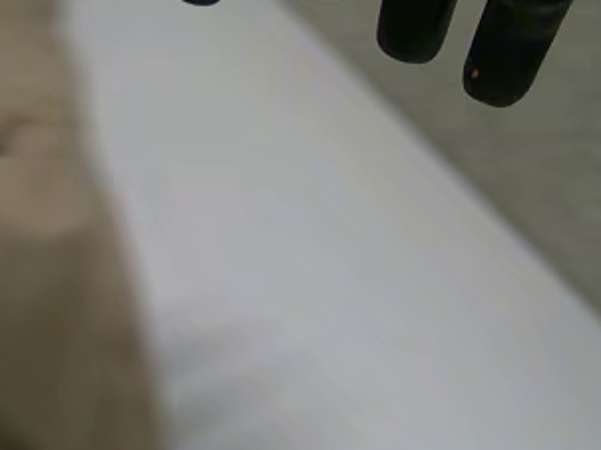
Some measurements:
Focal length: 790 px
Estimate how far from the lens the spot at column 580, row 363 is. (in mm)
The spot at column 580, row 363 appears at a camera distance of 577 millimeters.

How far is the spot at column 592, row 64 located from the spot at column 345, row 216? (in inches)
The segment joining the spot at column 592, row 64 and the spot at column 345, row 216 has a length of 10.7 inches.

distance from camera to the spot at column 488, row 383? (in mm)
The distance between the lens and the spot at column 488, row 383 is 470 millimeters.

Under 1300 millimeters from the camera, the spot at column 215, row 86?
Yep.

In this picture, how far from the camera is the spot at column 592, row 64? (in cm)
The distance from the camera to the spot at column 592, row 64 is 66.4 centimeters.

